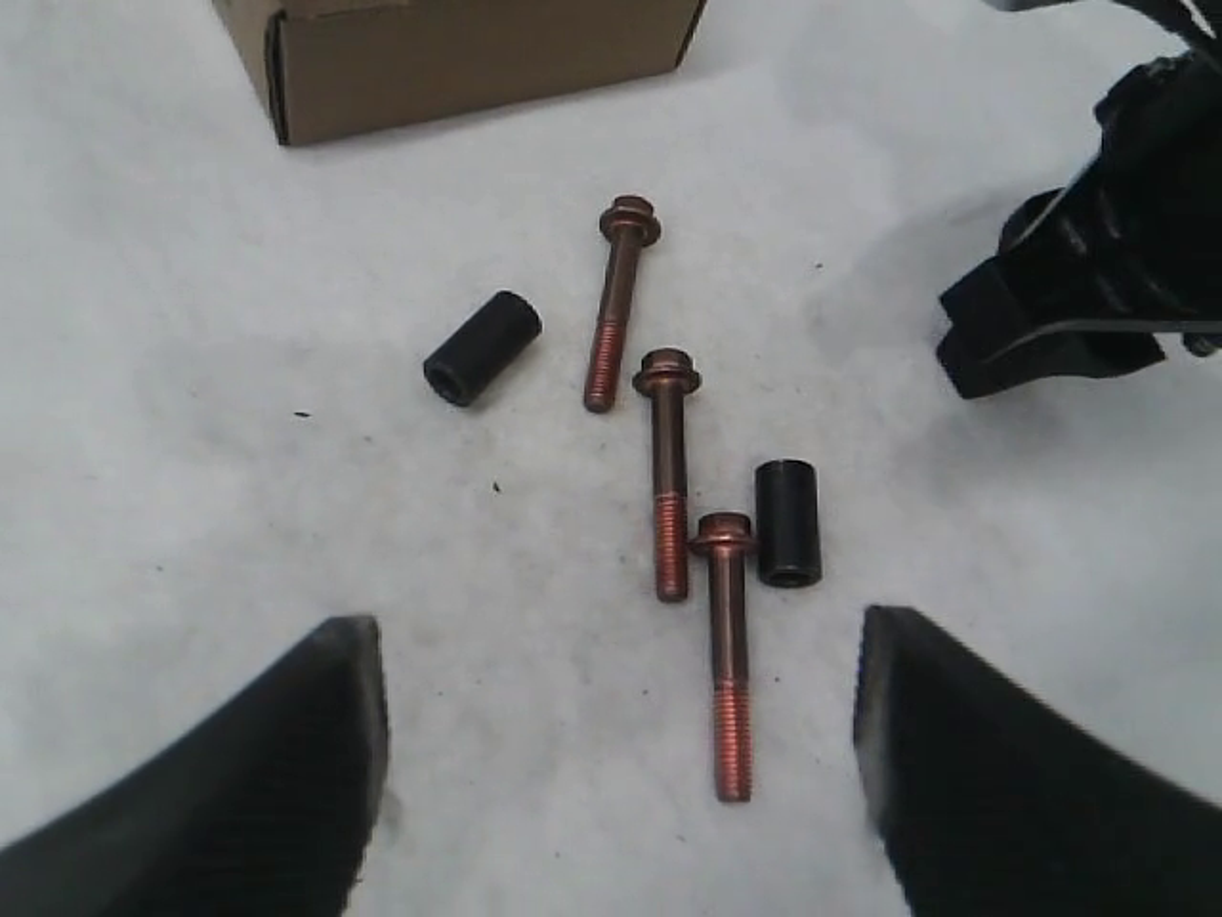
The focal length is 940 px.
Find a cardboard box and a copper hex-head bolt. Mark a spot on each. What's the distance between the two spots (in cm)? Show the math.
Cardboard box: at (340, 67), depth ≈ 26.9 cm
Copper hex-head bolt: at (722, 539), depth ≈ 25.7 cm
Difference across the image ≈ 17.0 cm
Depth difference = 26.9 - 25.7 = 1.2 cm
Total distance = sqrt(difference across the image^2 + depth difference^2) = sqrt(17.0^2 + 1.2^2) = 17.0 cm
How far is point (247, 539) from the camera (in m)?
0.238
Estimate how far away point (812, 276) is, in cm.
32.5
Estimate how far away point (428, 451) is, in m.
0.261
